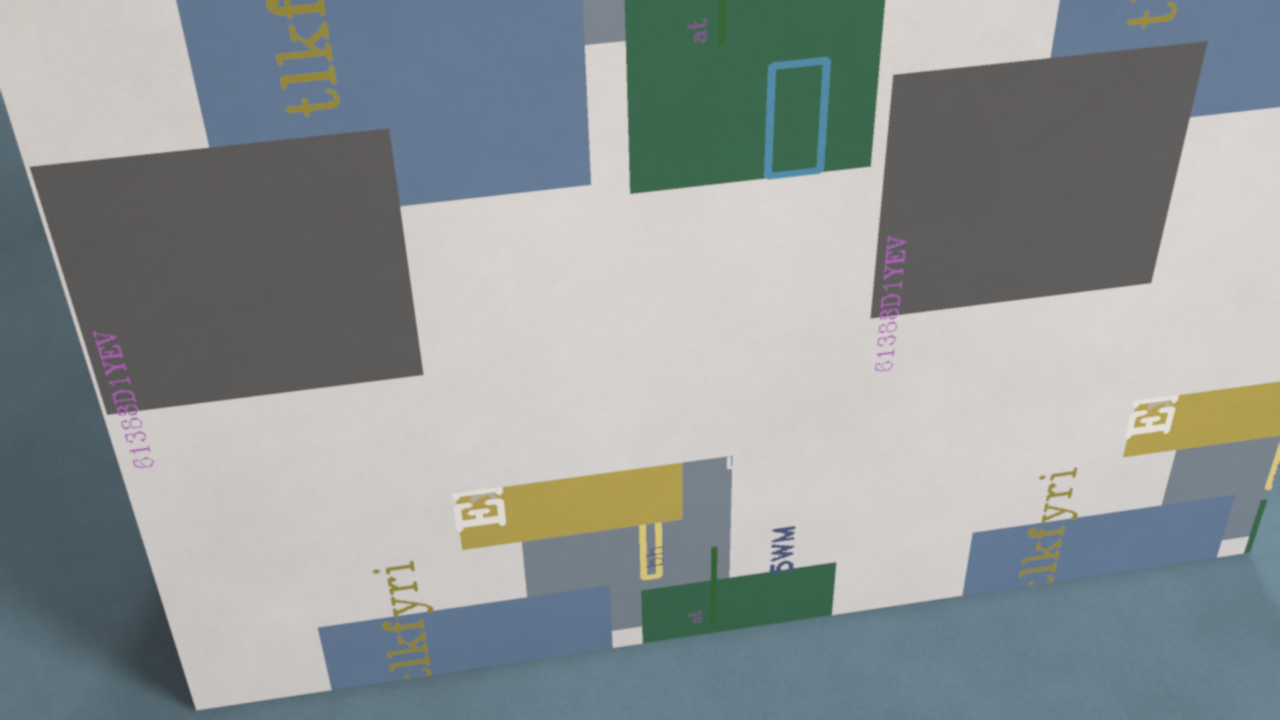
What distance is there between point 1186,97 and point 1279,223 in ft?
0.114

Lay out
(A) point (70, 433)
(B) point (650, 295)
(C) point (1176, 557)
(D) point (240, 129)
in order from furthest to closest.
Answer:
(A) point (70, 433)
(C) point (1176, 557)
(B) point (650, 295)
(D) point (240, 129)

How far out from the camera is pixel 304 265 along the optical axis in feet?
0.767

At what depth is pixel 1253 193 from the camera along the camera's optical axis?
0.845ft

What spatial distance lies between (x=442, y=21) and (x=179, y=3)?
0.113 feet

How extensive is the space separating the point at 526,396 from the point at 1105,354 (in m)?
0.102

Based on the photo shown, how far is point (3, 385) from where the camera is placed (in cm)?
36.7

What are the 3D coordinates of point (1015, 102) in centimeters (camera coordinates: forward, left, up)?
(23.8, -5.7, 3.9)

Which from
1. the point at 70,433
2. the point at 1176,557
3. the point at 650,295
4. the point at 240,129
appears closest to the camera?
the point at 240,129

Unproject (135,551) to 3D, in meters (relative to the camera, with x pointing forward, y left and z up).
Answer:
(0.324, 0.105, -0.040)

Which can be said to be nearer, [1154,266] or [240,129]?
[240,129]

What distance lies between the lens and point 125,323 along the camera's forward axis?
0.235 m

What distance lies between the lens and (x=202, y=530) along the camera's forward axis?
26.3 centimetres

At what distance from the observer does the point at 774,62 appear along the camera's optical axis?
8.90 inches

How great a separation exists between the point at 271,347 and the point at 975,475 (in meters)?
0.130

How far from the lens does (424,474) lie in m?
0.264

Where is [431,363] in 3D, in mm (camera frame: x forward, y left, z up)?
(250, 33, -1)

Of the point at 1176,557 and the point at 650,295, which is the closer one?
the point at 650,295

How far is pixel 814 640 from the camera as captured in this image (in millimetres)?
302

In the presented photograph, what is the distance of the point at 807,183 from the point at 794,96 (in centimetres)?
1.6

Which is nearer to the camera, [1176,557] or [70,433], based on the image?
[1176,557]

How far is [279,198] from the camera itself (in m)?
0.226

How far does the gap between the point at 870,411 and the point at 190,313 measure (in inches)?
4.55
